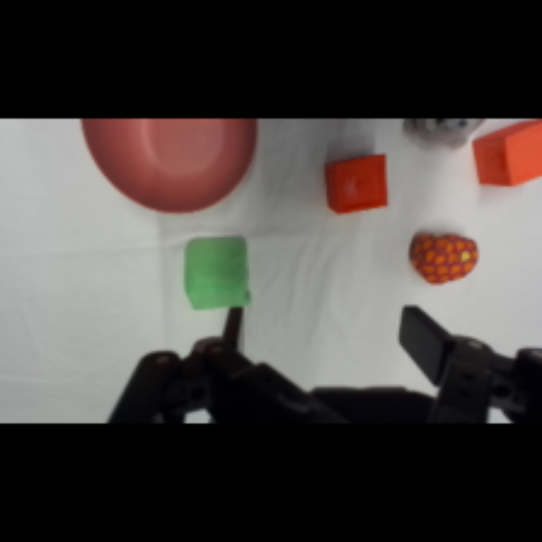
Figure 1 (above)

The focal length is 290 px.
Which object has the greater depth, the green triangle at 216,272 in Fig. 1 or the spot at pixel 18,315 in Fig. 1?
The spot at pixel 18,315 in Fig. 1.
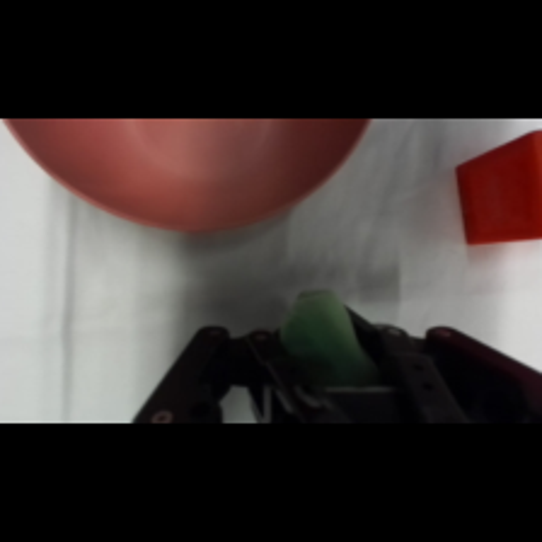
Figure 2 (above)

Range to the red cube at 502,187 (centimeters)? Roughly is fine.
17 centimeters.
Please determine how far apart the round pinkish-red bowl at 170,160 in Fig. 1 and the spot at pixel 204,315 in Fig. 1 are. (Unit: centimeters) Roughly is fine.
21 centimeters.
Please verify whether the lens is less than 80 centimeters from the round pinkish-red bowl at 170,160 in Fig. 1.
Yes.
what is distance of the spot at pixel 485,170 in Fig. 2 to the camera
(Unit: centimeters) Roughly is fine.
18 centimeters.
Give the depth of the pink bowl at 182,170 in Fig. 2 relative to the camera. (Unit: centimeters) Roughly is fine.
18 centimeters.
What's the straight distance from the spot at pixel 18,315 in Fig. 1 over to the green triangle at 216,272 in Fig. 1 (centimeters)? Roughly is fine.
31 centimeters.
